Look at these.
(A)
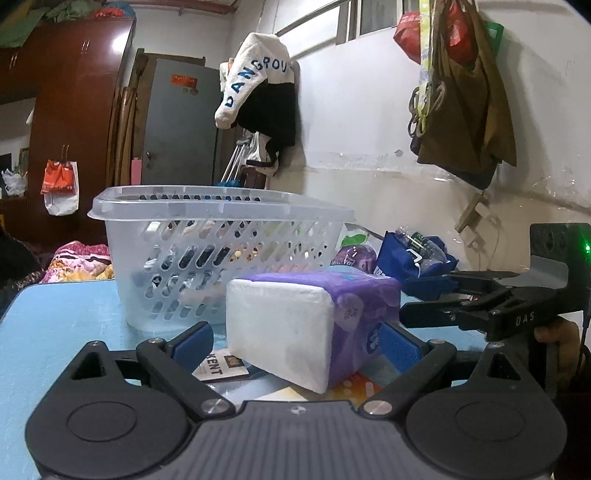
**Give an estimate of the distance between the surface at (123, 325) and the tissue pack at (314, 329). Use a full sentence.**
Going straight from the surface at (123, 325) to the tissue pack at (314, 329) covers 0.21 meters.

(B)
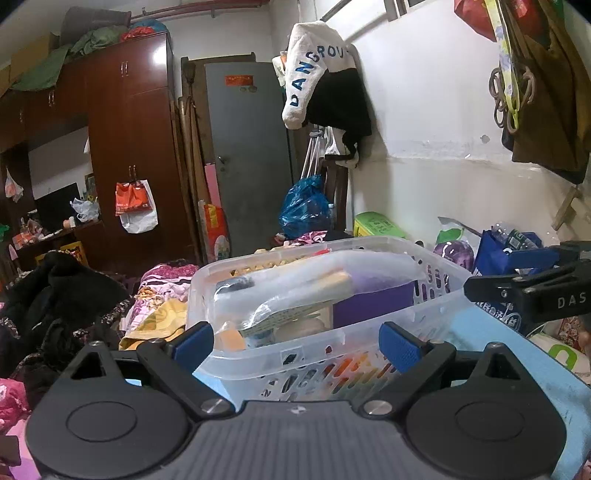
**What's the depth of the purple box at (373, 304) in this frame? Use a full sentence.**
The distance between the lens and the purple box at (373, 304) is 0.29 meters.

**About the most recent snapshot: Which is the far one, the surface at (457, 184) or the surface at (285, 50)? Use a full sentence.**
Of the surface at (457, 184) and the surface at (285, 50), the one sitting further away is the surface at (285, 50).

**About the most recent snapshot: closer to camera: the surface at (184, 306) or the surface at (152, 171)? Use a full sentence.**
Of the surface at (184, 306) and the surface at (152, 171), the camera is closer to the surface at (184, 306).

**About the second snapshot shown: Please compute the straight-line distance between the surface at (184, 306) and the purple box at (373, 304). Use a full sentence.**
The purple box at (373, 304) lies at a distance from the surface at (184, 306) of about 0.82 meters.

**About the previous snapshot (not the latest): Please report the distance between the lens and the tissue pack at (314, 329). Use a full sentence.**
The tissue pack at (314, 329) appears at a camera distance of 0.14 meters.

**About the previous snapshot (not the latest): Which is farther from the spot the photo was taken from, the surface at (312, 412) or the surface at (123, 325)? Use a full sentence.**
Given the surface at (312, 412) and the surface at (123, 325), the farther one from the lens is the surface at (123, 325).

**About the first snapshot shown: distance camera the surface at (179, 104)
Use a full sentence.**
The z-distance from the camera to the surface at (179, 104) is 2.15 meters.

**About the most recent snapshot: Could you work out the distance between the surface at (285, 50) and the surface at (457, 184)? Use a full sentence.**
The actual distance between the surface at (285, 50) and the surface at (457, 184) is close to 2.20 meters.

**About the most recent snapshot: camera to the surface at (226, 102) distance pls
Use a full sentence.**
Seen from the camera, the surface at (226, 102) lies at a depth of 2.21 meters.

